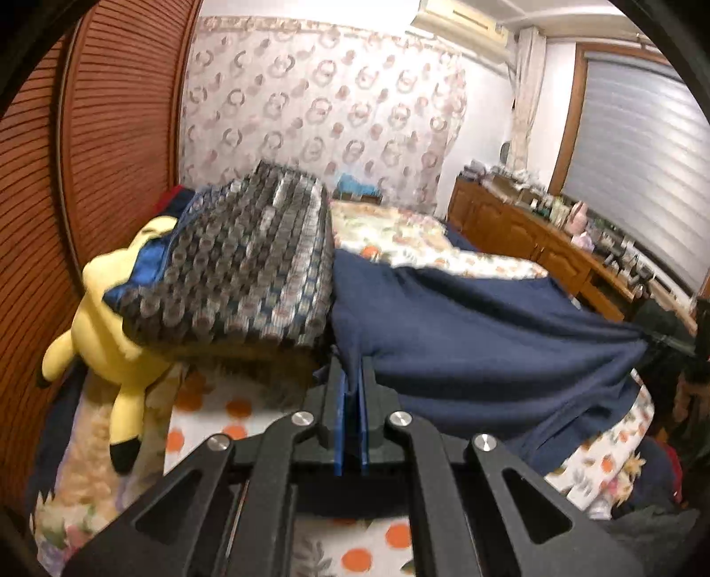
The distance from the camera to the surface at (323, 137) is 1.83 m.
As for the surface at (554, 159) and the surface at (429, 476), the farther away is the surface at (554, 159).
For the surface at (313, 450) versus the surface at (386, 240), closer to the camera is the surface at (313, 450).
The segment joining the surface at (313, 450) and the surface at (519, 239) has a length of 1.91 m.
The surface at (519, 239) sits 1.54 m from the camera.
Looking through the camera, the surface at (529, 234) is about 1.46 m away.
